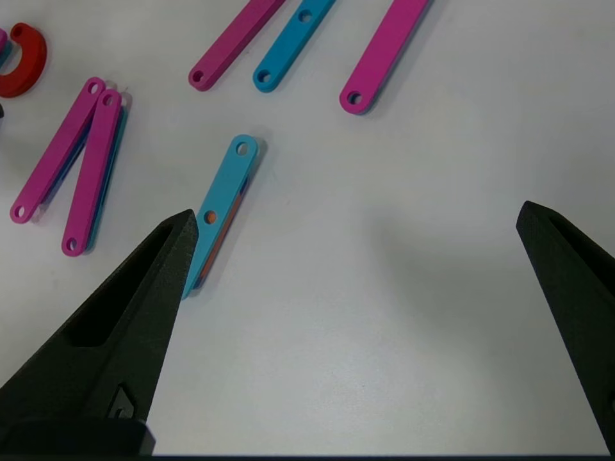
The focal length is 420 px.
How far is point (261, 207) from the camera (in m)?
0.279
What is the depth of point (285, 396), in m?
0.252
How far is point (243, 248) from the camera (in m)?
0.277
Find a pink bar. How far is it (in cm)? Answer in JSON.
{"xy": [384, 50], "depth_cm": 26.0}
